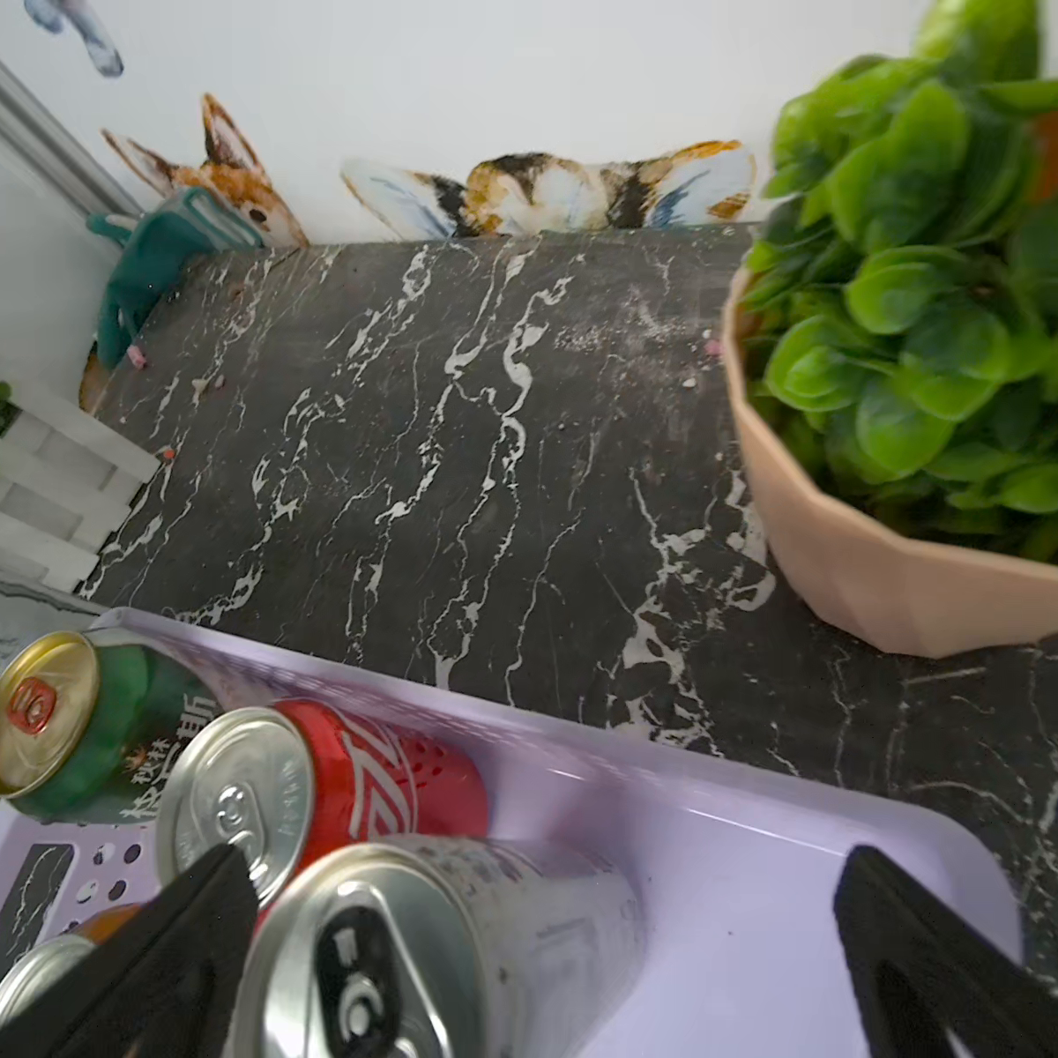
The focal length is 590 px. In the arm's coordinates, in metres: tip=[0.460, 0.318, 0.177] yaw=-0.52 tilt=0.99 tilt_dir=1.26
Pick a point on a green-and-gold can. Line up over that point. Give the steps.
Green-and-gold can: pixel (89, 723)
Spot straight below the gripper: (671, 876)
Offset right in the picture ~ -0.183 m
Offset up in the picture ~ 0.043 m
Picture right, in the arm's axes = (cos(yaw), sin(yaw)) = (cos(-0.52), sin(-0.52)) = (0.868, -0.497)
Picture up, in the arm's axes = (-sin(yaw), cos(yaw)) = (0.497, 0.868)
Move = offset right * picture right + offset up * picture up = -0.183 * (0.868, -0.497) + 0.043 * (0.497, 0.868) = (-0.137, 0.128) m
Target = tip + move = (0.460, 0.318) + (-0.137, 0.128) = (0.323, 0.446) m
Length of the move = sqrt((-0.137)**2 + 0.128**2) = 0.187 m
Already lined up (within 0.02 m)? 0.187 >= 0.02, so no
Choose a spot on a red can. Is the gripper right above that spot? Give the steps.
Red can: pixel (364, 780)
Spot straight below the gripper: (671, 876)
Offset right in the picture ~ -0.079 m
Offset up in the picture ~ 0.023 m
Picture right, in the arm's axes = (cos(yaw), sin(yaw)) = (cos(-0.52), sin(-0.52)) = (0.868, -0.497)
Picture up, in the arm's axes = (-sin(yaw), cos(yaw)) = (0.497, 0.868)
Move = offset right * picture right + offset up * picture up = -0.079 * (0.868, -0.497) + 0.023 * (0.497, 0.868) = (-0.057, 0.059) m
Target = tip + move = (0.460, 0.318) + (-0.057, 0.059) = (0.403, 0.377) m
Length of the move = sqrt((-0.057)**2 + 0.059**2) = 0.082 m
Lined up (within 0.02 m)? 0.082 >= 0.02, so no
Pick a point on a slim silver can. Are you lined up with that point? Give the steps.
Slim silver can: pixel (421, 942)
Spot straight below the gripper: (671, 876)
Offset right in the picture ~ -0.029 m
Offset up in the picture ~ -0.011 m
Picture right, in the arm's axes = (cos(yaw), sin(yaw)) = (cos(-0.52), sin(-0.52)) = (0.868, -0.497)
Picture up, in the arm's axes = (-sin(yaw), cos(yaw)) = (0.497, 0.868)
Move = offset right * picture right + offset up * picture up = -0.029 * (0.868, -0.497) + (-0.011) * (0.497, 0.868) = (-0.031, 0.005) m
Target = tip + move = (0.460, 0.318) + (-0.031, 0.005) = (0.429, 0.323) m
Length of the move = sqrt((-0.031)**2 + 0.005**2) = 0.031 m
Lined up (within 0.02 m)? 0.031 >= 0.02, so no
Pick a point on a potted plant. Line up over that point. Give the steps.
Potted plant: pixel (1008, 570)
Spot straight below the gripper: (671, 876)
Offset right in the picture ~ 0.091 m
Offset up in the picture ~ 0.053 m
Picture right, in the arm's axes = (cos(yaw), sin(yaw)) = (cos(-0.52), sin(-0.52)) = (0.868, -0.497)
Picture up, in the arm's axes = (-sin(yaw), cos(yaw)) = (0.497, 0.868)
Move = offset right * picture right + offset up * picture up = 0.091 * (0.868, -0.497) + 0.053 * (0.497, 0.868) = (0.105, 0.001) m
Target = tip + move = (0.460, 0.318) + (0.105, 0.001) = (0.565, 0.319) m
Length of the move = sqrt(0.105**2 + 0.001**2) = 0.105 m
Already lined up (within 0.02 m)? 0.105 >= 0.02, so no
